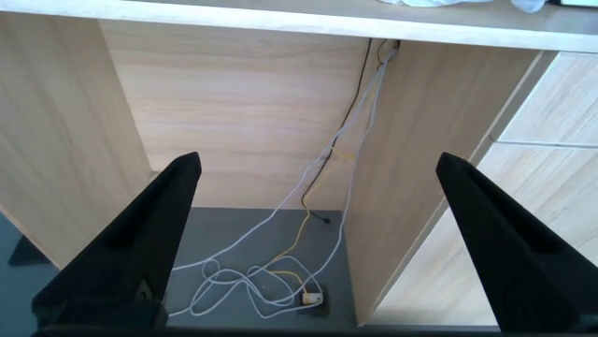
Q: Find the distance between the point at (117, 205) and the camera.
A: Roughly 35.9 inches
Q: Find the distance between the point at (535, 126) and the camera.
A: Roughly 16.1 inches
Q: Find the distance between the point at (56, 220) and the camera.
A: Roughly 26.9 inches
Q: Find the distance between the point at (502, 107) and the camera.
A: Roughly 16.8 inches
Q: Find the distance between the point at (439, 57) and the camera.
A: Roughly 23.6 inches
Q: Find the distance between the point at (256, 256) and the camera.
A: Roughly 47.0 inches
